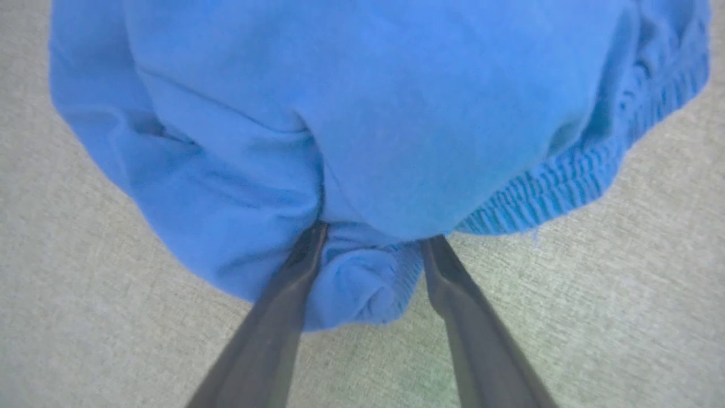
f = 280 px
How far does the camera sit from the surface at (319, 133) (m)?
0.068m

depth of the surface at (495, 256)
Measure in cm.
9.9cm

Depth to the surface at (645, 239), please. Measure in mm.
95mm

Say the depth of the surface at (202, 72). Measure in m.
0.065m

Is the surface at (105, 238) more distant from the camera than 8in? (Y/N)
N

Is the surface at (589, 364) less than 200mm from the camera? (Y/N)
Y

